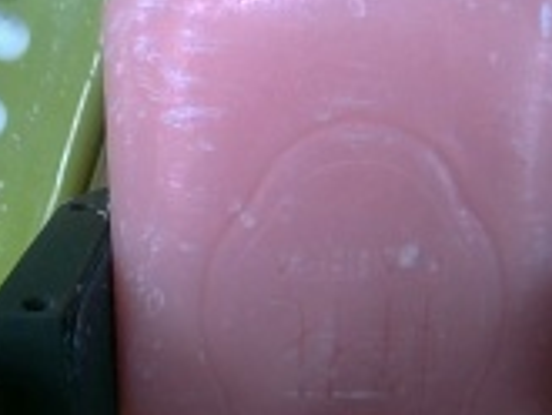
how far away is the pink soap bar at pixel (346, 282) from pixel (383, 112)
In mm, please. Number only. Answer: 16
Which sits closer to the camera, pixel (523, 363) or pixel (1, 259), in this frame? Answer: pixel (523, 363)
